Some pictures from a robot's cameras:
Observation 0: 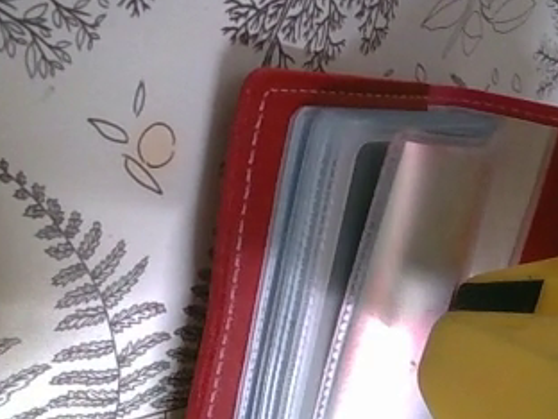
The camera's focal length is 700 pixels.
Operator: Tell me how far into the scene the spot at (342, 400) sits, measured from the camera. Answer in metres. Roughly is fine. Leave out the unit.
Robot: 0.15
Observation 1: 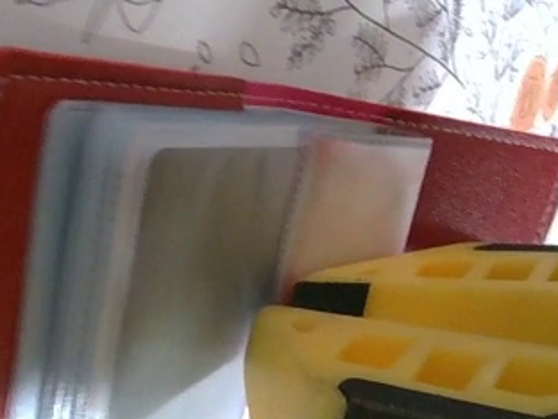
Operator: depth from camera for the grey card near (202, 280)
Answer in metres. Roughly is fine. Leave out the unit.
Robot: 0.12
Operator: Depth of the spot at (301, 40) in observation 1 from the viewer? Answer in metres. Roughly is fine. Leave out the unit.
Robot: 0.15
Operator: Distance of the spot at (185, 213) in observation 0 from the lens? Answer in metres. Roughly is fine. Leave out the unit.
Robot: 0.12
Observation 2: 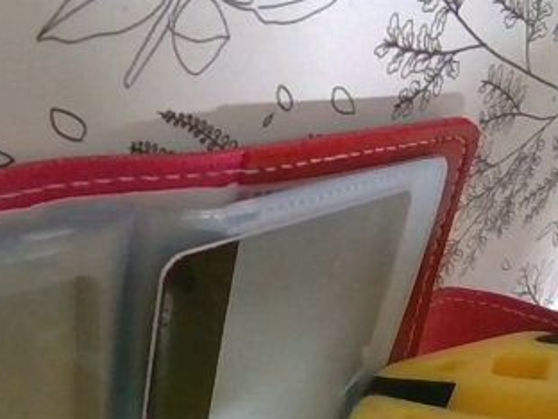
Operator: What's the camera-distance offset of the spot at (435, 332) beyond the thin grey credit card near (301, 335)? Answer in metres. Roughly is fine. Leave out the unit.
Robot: 0.05
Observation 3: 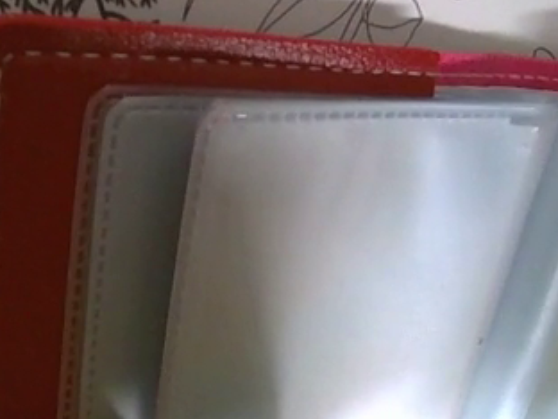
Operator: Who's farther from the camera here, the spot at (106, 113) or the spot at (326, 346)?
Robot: spot at (326, 346)
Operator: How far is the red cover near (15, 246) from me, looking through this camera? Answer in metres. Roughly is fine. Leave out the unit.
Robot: 0.07
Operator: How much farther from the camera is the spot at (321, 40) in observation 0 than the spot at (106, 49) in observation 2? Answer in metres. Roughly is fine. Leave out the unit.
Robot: 0.05
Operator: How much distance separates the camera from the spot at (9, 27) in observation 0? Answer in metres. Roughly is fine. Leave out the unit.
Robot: 0.09
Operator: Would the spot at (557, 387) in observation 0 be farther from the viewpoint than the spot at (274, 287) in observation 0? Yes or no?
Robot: no
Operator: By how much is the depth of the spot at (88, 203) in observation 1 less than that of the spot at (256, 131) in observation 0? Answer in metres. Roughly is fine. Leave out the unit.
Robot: 0.02
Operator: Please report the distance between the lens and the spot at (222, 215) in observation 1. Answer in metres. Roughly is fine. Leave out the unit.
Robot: 0.12
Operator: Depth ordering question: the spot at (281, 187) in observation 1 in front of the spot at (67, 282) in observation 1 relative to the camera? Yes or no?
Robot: no
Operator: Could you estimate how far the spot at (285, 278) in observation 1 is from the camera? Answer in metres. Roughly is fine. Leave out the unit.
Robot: 0.14
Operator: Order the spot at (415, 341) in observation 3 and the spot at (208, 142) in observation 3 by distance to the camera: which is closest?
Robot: spot at (208, 142) in observation 3
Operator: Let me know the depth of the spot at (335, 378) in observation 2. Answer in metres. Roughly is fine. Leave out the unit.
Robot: 0.12
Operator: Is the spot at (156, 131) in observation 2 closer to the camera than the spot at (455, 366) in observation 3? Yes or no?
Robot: yes
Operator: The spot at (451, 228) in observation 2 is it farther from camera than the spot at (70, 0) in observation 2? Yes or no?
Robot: yes
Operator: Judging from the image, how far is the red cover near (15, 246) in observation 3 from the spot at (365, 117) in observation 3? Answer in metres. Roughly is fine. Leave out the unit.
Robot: 0.04
